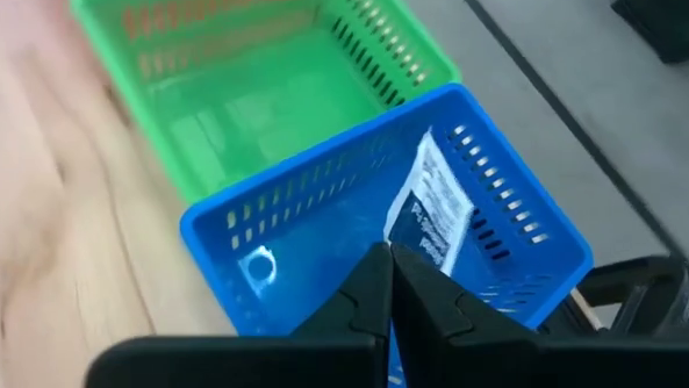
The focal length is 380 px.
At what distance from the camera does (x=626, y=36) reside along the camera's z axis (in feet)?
6.64

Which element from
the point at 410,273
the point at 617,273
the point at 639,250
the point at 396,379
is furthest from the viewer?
the point at 639,250

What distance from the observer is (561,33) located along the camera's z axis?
187.1 cm

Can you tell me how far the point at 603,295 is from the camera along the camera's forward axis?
246mm

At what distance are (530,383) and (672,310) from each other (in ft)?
0.72

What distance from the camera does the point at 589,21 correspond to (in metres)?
1.98

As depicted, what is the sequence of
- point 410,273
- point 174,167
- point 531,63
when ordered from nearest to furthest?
1. point 410,273
2. point 174,167
3. point 531,63

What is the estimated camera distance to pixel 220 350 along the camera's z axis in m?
0.04

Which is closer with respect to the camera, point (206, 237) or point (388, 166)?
point (206, 237)

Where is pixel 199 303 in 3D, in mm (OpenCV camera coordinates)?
(-68, 52, 178)

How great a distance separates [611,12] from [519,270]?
2.59 meters

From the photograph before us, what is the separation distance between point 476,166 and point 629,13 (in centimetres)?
263.1

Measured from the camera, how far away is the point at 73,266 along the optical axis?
17.1 centimetres

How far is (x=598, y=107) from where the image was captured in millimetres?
1708

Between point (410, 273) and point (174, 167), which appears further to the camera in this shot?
point (174, 167)

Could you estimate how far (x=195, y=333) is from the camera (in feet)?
0.58

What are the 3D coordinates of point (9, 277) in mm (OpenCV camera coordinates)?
(-143, 36, 163)

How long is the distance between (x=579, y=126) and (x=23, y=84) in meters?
1.87

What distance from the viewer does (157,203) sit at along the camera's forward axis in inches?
7.52

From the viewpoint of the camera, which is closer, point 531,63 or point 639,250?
point 639,250

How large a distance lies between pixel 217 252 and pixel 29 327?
0.263 ft

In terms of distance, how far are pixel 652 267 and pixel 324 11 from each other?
0.26m

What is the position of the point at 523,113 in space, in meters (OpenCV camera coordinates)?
(0.751, -0.338, 1.563)
